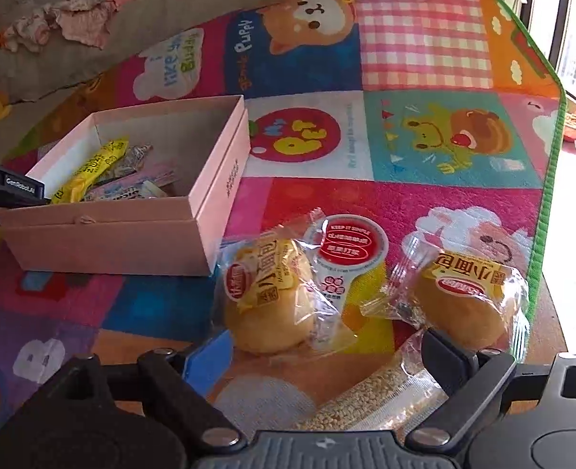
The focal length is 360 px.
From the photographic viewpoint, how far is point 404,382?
166mm

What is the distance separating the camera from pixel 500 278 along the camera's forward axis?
7.26 inches

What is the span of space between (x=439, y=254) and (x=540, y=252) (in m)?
0.132

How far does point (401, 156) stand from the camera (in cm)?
37.8

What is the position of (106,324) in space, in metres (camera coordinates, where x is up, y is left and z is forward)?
(-0.062, 0.131, 0.226)

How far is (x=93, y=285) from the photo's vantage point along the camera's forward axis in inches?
10.00

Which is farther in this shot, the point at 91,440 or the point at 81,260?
the point at 81,260

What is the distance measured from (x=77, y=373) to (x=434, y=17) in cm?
57.0

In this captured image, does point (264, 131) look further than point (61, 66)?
No

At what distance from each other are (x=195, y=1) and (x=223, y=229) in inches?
41.12

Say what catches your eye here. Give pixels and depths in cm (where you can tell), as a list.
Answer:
- open pink box (130,235): 23.2 cm
- red-and-white packet (345,255): 24.7 cm
- clear sesame bar (369,408)
- cartoon patchwork mat (422,44): 43.8 cm

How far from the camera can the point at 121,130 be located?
15.06 inches

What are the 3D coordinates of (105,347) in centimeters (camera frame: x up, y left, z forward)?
(-7.4, 12.5, 21.0)

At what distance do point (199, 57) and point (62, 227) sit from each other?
1.232ft

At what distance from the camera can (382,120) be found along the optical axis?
428mm

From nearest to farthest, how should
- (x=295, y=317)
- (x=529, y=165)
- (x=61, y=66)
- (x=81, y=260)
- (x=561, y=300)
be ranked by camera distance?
(x=295, y=317) → (x=81, y=260) → (x=529, y=165) → (x=561, y=300) → (x=61, y=66)

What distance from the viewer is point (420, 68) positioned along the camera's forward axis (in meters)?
0.445

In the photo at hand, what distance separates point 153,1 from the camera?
96.3 cm
